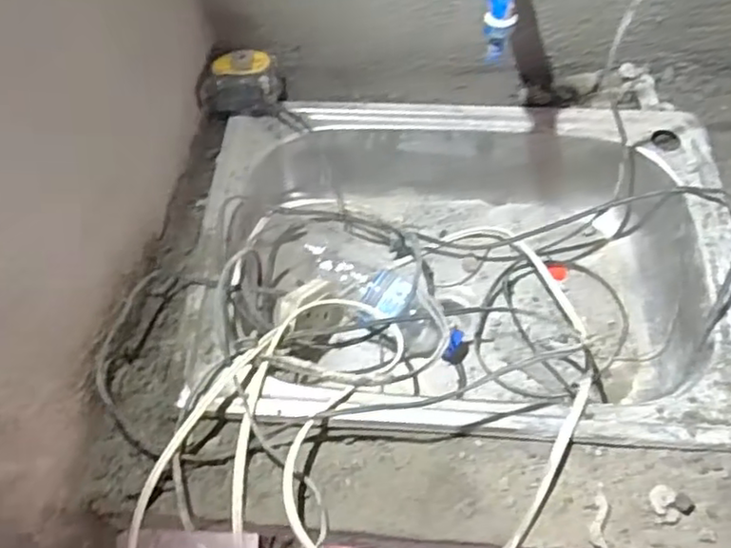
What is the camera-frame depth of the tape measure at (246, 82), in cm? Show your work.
Edge pixels: (197, 90), (285, 90)
Actual size across the view ≈ 9.8 cm
Size in pixels = 285 − 197 = 88 px
Focal length ≈ 660 px
Depth = focal length × actual size ÷ size in pixels = 660 × 9.8 ÷ 88 = 73.5 cm
